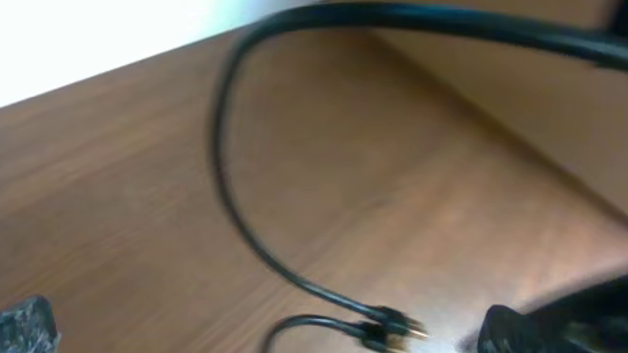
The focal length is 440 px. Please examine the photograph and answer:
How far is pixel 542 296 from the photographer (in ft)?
2.20

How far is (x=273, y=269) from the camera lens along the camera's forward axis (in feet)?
1.73

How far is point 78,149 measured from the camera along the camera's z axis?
527 mm

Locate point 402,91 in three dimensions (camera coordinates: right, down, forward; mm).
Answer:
(173, -168, 891)

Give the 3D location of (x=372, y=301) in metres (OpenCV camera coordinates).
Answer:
(0.070, 0.153, 0.551)

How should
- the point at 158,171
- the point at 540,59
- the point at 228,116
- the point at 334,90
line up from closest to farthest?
the point at 158,171 → the point at 228,116 → the point at 334,90 → the point at 540,59

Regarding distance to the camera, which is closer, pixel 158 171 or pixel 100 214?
pixel 100 214

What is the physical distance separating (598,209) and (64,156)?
91.8 cm

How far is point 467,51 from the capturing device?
932mm

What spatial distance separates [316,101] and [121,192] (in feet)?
1.24

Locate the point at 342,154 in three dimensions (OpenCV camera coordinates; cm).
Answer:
(4.3, -3.5, 70.2)

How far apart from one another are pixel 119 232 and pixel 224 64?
0.37m

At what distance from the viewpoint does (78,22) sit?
0.53 metres

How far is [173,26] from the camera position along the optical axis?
679 millimetres

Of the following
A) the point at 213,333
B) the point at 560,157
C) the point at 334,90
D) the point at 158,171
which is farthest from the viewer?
the point at 560,157

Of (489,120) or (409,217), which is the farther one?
(489,120)

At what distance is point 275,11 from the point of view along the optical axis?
2.917ft

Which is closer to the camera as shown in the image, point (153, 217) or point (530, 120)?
point (153, 217)

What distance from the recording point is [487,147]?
0.87 metres

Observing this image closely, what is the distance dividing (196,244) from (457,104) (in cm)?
64.7

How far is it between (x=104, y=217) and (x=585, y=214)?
816 millimetres

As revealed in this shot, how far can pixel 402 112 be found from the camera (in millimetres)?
843

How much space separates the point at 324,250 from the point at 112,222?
0.26 metres
